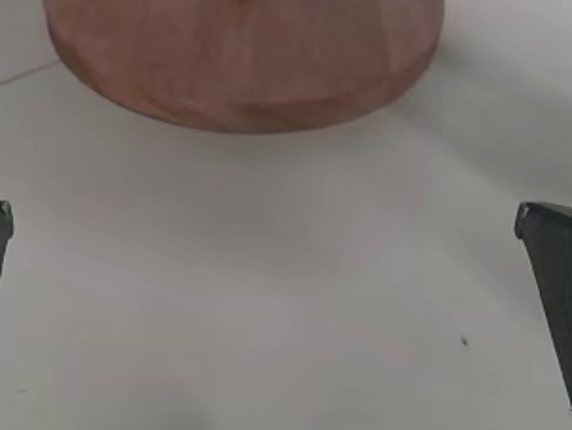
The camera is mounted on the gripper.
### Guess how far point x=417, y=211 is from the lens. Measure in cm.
The depth is 20 cm.

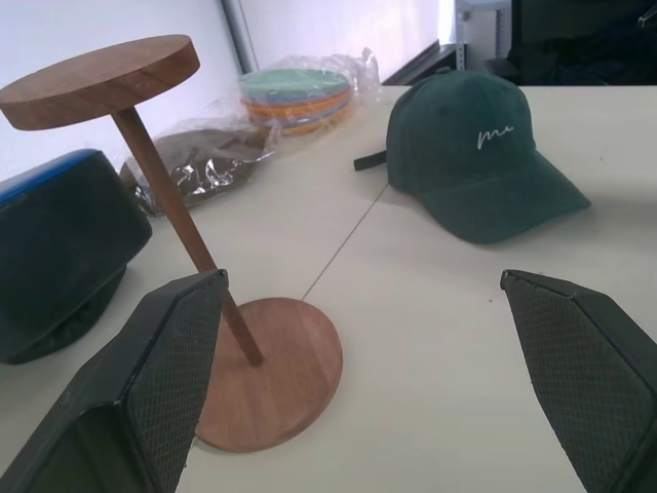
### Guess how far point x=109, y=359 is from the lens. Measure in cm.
The depth is 6 cm.

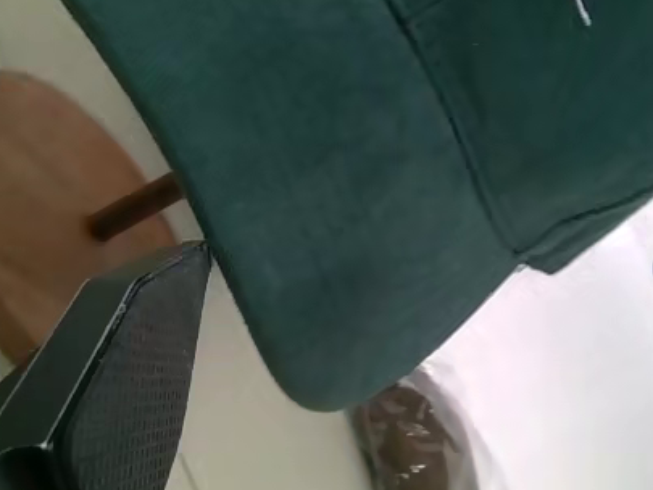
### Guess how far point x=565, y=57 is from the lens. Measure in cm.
The depth is 18 cm.

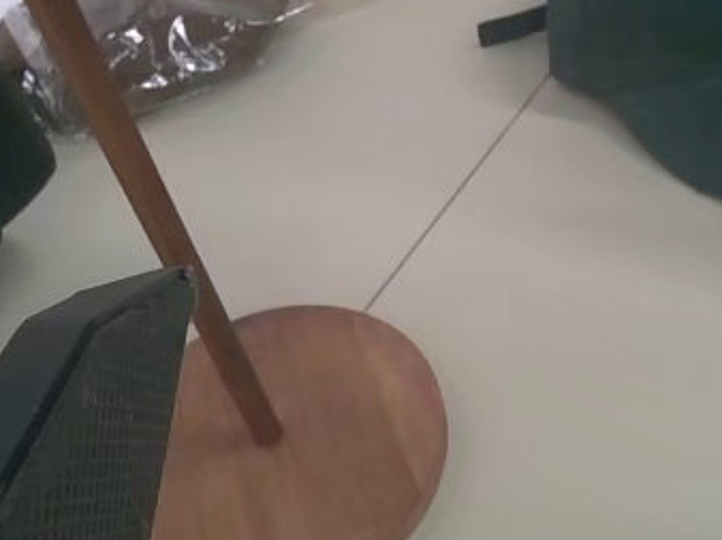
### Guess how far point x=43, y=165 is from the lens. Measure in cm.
The depth is 42 cm.

